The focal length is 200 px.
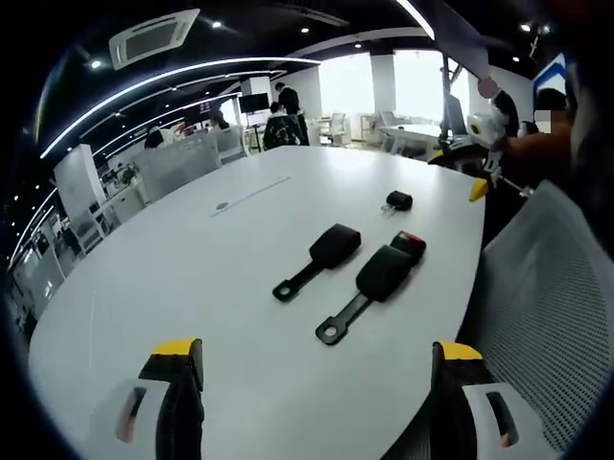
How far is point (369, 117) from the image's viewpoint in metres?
3.803

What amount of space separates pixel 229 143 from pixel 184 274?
7.430 ft

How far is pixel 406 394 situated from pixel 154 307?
0.387m

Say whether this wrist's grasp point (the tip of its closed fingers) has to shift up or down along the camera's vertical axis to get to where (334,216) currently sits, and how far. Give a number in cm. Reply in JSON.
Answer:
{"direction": "up", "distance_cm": 11.7}

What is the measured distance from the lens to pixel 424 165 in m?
0.649

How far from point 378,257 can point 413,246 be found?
0.061 meters

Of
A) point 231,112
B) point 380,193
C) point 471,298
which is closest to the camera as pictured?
point 471,298

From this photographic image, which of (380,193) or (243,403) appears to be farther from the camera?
(380,193)

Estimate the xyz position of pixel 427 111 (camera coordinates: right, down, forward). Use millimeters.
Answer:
(2140, -2590, 2894)

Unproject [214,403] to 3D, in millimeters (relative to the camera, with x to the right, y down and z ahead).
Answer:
(-111, 172, 149)

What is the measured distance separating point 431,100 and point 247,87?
4.541 m

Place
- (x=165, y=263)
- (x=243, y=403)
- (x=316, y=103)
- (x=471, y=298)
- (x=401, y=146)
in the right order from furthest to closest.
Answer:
(x=316, y=103) > (x=401, y=146) > (x=165, y=263) > (x=471, y=298) > (x=243, y=403)

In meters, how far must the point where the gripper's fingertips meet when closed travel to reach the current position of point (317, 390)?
0.099

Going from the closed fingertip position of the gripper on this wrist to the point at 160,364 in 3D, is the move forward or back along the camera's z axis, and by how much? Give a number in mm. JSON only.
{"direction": "back", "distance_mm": 56}

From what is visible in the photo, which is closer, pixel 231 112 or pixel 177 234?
pixel 177 234

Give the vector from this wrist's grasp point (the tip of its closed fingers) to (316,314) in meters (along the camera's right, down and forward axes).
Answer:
(-0.005, 0.027, 0.123)

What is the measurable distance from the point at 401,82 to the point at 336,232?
444.7 centimetres

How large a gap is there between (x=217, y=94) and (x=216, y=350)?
698.3 cm

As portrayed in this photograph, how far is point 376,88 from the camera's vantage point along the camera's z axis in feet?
10.755

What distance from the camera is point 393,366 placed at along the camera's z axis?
0.568ft

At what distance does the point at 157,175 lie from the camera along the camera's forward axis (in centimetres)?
82.4

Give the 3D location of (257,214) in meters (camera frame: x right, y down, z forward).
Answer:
(-0.138, -0.071, 0.455)

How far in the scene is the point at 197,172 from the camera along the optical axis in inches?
37.78

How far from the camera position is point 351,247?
12.31 inches

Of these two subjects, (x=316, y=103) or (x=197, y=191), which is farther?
(x=316, y=103)

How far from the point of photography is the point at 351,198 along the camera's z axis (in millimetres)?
464

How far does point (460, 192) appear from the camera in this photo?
1.521 feet
